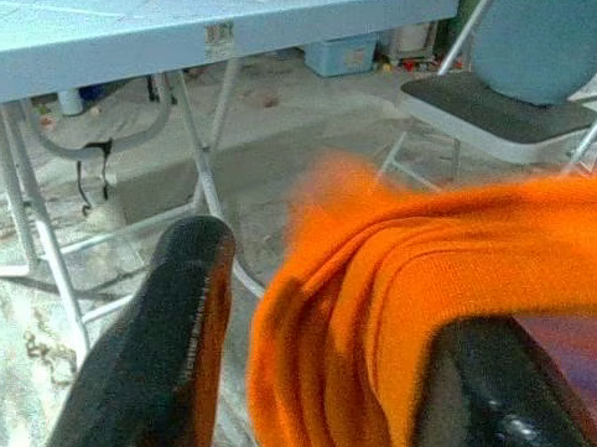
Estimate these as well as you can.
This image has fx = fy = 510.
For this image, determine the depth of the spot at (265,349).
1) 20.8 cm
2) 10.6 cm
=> 2
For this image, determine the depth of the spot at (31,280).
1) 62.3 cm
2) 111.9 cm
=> 2
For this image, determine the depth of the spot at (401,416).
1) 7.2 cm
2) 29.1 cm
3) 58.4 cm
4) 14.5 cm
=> 1
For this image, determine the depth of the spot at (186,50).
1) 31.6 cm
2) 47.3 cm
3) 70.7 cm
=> 2
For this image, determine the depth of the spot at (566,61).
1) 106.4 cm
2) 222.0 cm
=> 1
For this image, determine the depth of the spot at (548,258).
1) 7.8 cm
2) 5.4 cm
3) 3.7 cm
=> 1
